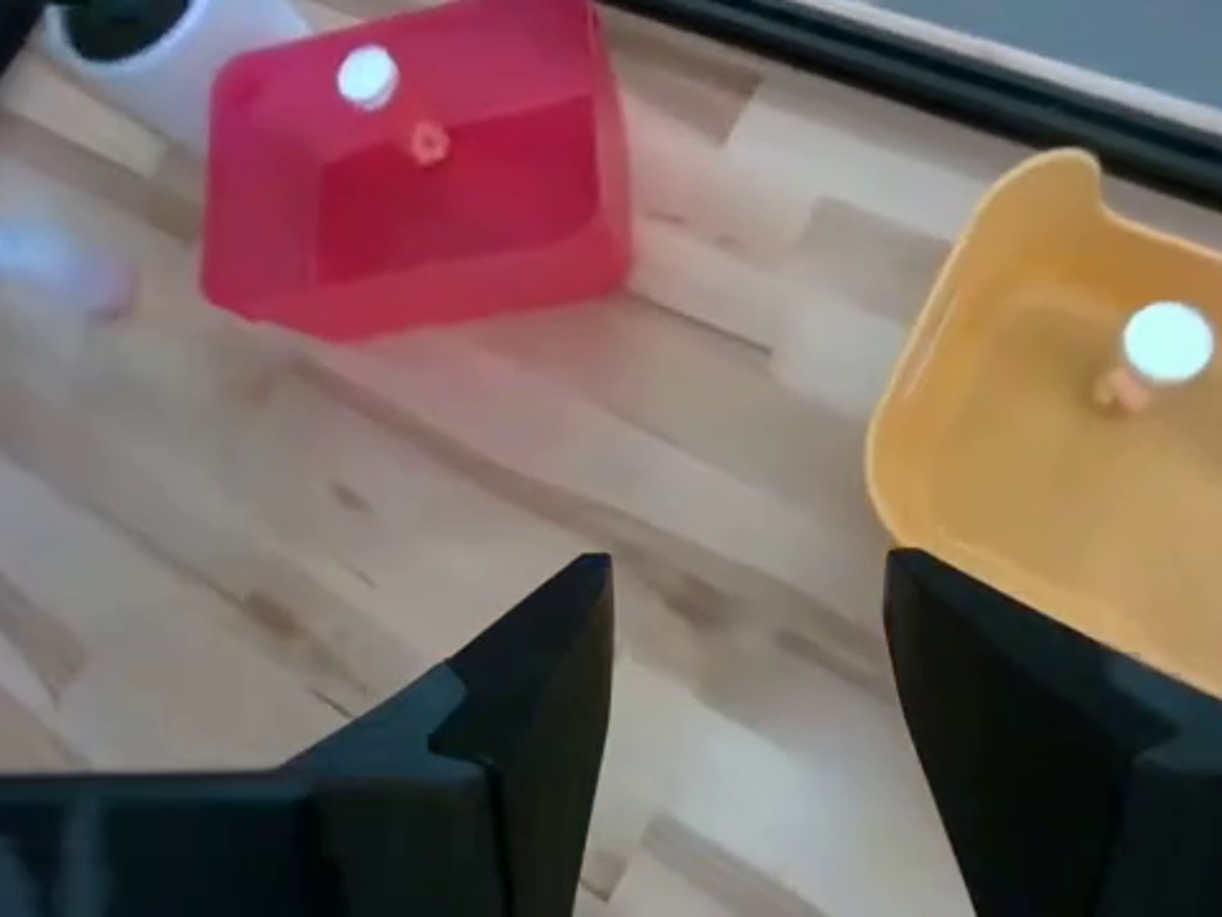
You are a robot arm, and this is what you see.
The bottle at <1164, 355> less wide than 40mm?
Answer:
yes
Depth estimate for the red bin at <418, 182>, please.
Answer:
The camera is 422mm from the red bin at <418, 182>.
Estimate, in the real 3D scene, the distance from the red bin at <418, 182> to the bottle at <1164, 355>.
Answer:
It comes to 346mm.
